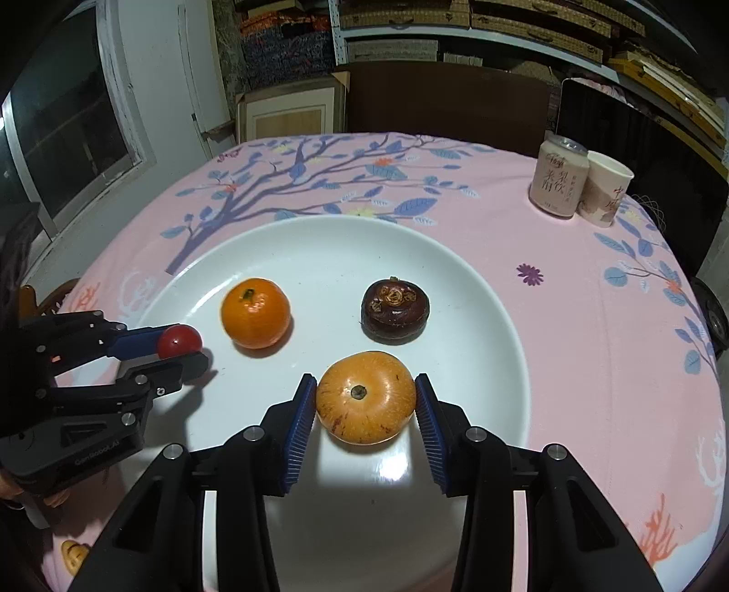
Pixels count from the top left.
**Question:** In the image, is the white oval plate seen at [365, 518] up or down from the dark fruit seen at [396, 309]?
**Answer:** down

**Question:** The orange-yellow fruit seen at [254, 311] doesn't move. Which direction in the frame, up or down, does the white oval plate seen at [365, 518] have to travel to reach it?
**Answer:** up

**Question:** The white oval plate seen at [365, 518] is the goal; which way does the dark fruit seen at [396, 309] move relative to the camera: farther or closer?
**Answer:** closer

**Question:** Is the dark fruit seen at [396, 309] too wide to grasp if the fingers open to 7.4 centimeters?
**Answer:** no

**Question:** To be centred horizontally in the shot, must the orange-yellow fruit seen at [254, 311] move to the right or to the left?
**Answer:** right

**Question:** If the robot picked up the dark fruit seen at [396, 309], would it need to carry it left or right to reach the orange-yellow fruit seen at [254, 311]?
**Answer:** left

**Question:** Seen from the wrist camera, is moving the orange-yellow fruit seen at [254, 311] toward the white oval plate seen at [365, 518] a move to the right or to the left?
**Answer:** right

